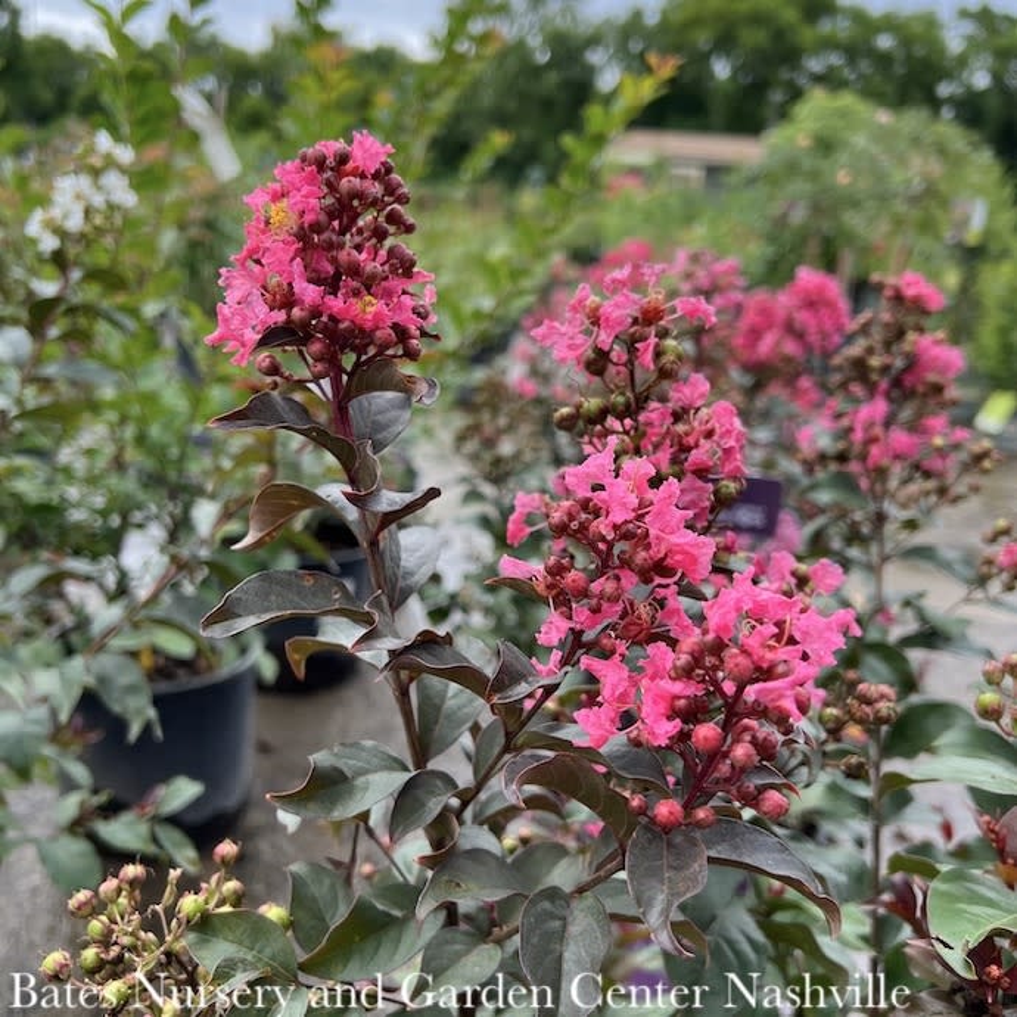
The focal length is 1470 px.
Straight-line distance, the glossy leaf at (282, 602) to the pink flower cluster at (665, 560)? 14.4 centimetres
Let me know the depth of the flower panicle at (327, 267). 54.8 centimetres
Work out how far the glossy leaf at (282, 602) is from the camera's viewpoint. 55.0 centimetres
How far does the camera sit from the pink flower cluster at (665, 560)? 52.4 centimetres
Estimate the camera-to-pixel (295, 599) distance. 55.3 centimetres
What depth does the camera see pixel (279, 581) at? 55.6 centimetres
